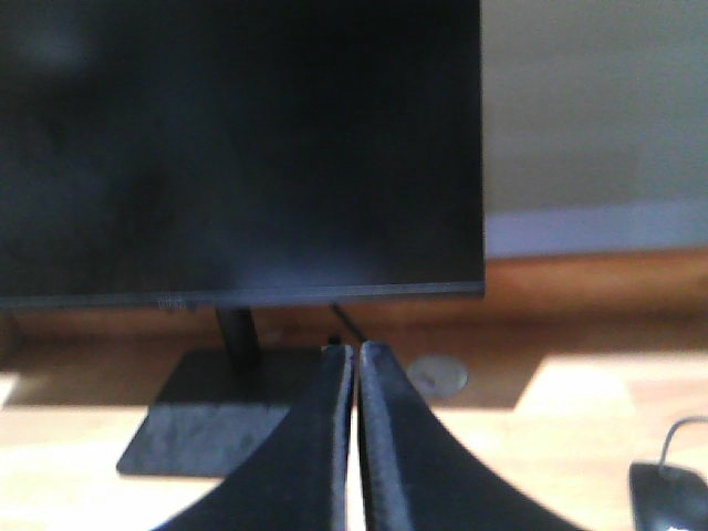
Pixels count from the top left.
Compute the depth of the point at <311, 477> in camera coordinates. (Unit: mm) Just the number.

69

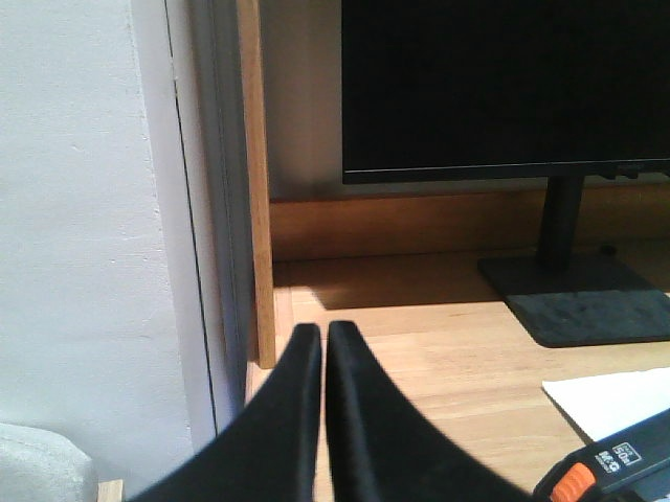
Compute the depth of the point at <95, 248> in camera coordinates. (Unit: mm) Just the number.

399

